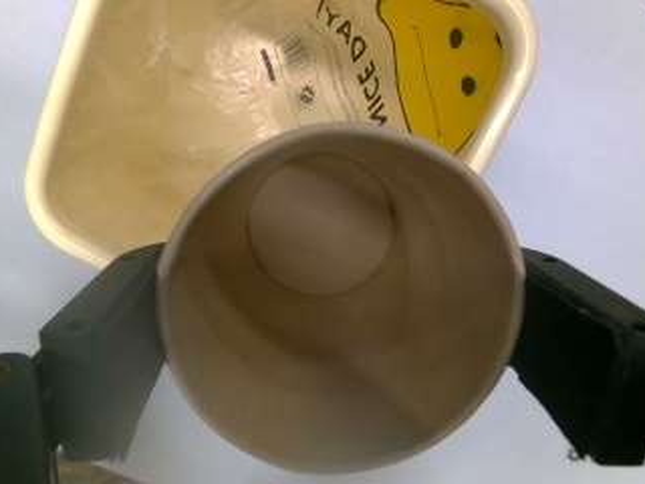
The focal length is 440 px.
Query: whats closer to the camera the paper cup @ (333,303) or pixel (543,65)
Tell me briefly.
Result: It looks like the paper cup @ (333,303) is nearer.
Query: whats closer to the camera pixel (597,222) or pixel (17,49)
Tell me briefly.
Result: It looks like pixel (17,49) is nearer.
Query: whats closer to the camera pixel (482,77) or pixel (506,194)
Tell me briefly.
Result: It looks like pixel (482,77) is nearer.
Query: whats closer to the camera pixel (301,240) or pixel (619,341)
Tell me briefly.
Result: It looks like pixel (619,341) is nearer.
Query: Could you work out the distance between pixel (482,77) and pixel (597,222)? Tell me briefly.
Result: ~21.9 centimeters
